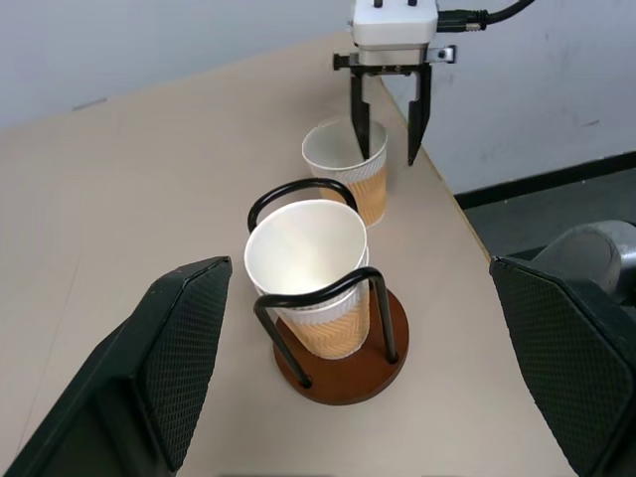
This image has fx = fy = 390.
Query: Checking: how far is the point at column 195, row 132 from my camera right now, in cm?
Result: 52.8
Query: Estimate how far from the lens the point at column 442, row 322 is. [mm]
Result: 294
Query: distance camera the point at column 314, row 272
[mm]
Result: 275
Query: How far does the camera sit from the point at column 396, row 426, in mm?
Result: 255
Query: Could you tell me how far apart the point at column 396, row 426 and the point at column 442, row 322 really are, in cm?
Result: 8.4
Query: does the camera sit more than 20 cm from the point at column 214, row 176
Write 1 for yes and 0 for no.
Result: 1
